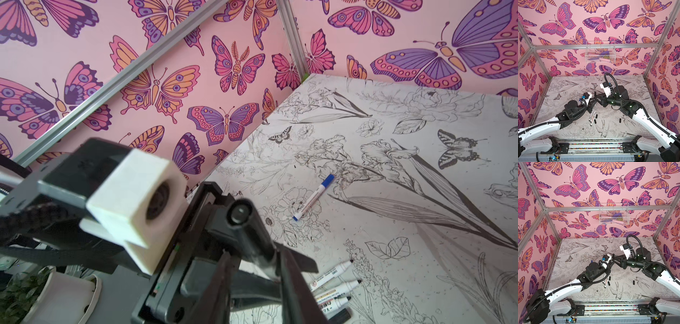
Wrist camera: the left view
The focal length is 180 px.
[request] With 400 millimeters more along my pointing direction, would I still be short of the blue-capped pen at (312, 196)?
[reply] no
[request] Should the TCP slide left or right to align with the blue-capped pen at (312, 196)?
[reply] right
